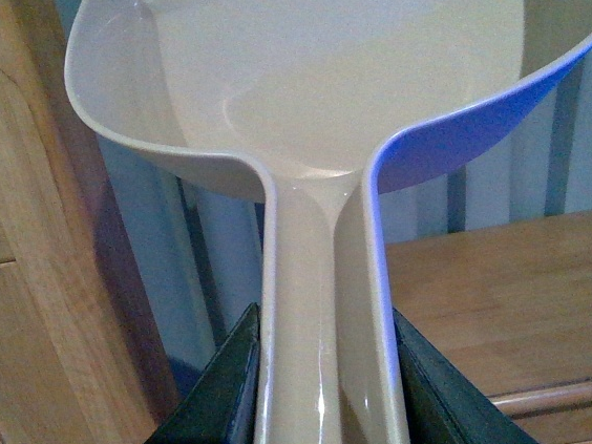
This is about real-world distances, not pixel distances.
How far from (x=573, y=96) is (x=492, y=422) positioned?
0.813m

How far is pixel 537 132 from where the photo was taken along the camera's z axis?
0.736 meters

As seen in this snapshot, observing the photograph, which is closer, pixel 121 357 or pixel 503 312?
pixel 121 357

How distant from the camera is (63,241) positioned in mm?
287

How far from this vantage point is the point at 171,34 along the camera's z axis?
0.745 ft

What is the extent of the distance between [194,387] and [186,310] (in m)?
0.786

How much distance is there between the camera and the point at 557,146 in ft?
2.444

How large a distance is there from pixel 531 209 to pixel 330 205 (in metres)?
0.796

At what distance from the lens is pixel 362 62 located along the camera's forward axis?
20.0 centimetres

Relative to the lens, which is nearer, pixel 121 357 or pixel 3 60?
pixel 3 60

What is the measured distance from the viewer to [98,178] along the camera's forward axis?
1.019ft

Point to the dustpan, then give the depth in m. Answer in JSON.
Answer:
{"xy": [346, 66], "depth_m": 0.201}

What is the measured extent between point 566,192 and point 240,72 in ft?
2.485

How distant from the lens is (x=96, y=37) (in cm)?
19.0

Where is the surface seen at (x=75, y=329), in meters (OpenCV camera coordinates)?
(-0.169, 0.082, 0.311)

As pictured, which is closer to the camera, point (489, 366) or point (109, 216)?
point (109, 216)

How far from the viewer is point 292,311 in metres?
0.093

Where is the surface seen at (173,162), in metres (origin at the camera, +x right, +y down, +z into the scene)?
(-0.035, -0.017, 0.119)
